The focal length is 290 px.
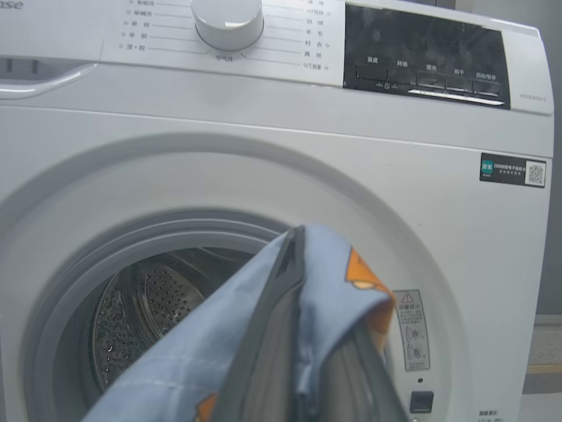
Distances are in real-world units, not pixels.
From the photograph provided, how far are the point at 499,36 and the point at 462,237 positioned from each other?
0.197 metres

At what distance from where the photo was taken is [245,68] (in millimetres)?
233

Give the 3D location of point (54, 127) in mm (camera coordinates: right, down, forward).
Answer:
(-168, -62, 227)

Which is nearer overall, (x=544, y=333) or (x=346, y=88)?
(x=346, y=88)

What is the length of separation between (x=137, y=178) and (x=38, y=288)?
12.3 centimetres

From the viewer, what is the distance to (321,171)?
23.9 cm

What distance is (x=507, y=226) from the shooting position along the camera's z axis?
24.0 centimetres

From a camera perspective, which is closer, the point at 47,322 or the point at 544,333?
the point at 47,322

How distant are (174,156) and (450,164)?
9.27 inches

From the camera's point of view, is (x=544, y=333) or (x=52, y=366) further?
(x=544, y=333)

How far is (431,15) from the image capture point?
0.783ft

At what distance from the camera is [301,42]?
9.22 inches

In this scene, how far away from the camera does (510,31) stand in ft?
0.793

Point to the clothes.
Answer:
(322, 275)

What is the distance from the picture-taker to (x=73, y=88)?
0.228m

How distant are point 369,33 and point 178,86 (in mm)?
166

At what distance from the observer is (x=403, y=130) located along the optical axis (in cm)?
23.5

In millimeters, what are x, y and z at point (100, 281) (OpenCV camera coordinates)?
(-149, 59, 256)
